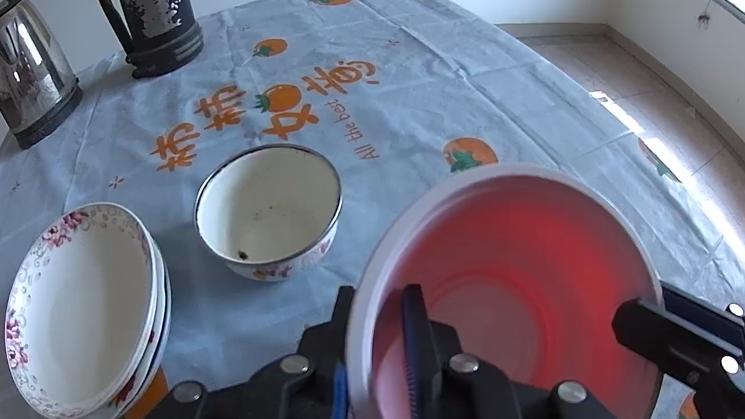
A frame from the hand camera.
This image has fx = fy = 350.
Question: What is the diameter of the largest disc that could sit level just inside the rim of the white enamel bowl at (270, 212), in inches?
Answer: About 3.9 inches.

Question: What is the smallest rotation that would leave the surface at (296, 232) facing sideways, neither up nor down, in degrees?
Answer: About 87°.

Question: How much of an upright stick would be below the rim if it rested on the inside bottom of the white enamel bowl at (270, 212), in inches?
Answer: About 1.8 inches.

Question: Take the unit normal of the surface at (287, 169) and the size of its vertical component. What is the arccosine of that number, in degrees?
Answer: About 66°.

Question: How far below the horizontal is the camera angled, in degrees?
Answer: About 52°.

